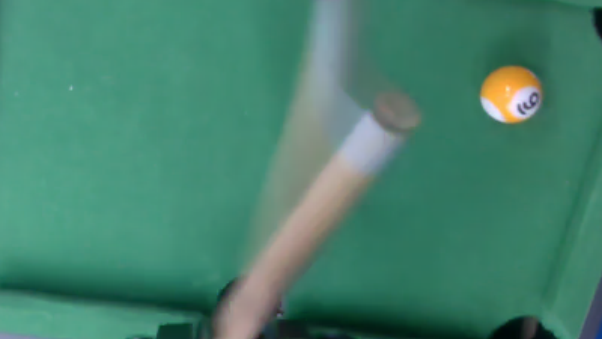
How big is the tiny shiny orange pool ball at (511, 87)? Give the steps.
Actual size ≈ 2.5 cm
Edge pixels: (511, 67), (511, 122)
Apparent size = 122 − 67 = 55 px
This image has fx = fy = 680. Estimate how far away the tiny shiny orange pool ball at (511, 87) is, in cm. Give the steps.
Distance = focal length × actual size / apparent size = 680 × 2.5 / 55 = 30.9 cm
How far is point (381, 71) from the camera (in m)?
0.313
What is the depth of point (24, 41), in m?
0.295
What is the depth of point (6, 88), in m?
0.299
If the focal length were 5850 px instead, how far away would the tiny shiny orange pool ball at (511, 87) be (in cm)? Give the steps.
Distance = focal length × actual size / apparent size = 5850 × 2.5 / 55 = 265.9 cm
